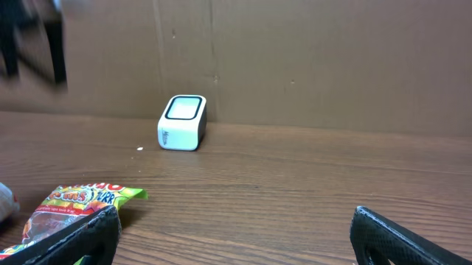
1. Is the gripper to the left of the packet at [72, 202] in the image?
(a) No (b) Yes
a
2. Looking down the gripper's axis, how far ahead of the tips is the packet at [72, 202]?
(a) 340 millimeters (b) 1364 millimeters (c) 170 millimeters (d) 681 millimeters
c
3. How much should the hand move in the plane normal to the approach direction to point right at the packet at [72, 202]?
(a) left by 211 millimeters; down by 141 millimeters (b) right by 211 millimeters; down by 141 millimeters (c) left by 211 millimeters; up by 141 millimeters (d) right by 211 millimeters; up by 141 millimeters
a
